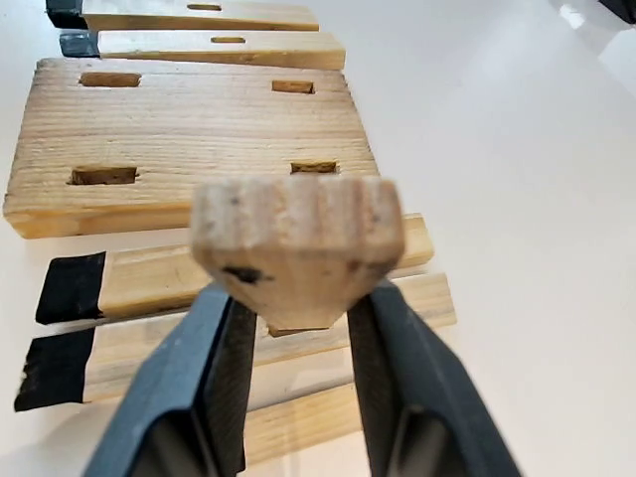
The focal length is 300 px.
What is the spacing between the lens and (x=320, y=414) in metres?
0.141

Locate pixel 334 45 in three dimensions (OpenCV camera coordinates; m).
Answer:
(0.018, -0.174, 0.250)

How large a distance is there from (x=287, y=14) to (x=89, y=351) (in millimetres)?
296

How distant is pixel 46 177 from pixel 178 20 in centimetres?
16.6

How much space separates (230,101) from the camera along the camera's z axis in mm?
202

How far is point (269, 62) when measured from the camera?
238 millimetres

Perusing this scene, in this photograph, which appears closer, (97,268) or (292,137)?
(97,268)

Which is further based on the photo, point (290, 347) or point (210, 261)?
point (290, 347)

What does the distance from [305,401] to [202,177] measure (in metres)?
0.130

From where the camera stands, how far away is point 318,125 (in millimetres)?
209

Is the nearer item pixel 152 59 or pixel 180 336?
pixel 180 336

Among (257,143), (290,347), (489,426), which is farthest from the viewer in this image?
(257,143)

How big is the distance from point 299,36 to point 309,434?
28.6cm

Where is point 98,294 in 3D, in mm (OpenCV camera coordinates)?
(-102, 19, 144)

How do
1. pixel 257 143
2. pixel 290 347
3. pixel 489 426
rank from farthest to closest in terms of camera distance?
pixel 257 143
pixel 290 347
pixel 489 426

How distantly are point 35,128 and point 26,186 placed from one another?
0.039 meters

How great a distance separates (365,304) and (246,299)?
0.028 meters

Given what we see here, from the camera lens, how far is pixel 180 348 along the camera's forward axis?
62mm

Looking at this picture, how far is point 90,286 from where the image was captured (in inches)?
5.74

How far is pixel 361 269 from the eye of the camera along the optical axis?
0.058 metres

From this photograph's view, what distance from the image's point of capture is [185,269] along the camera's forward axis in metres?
0.153

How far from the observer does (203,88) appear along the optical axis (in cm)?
20.2

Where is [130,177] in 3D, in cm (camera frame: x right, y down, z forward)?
(-10.1, -4.3, 16.8)
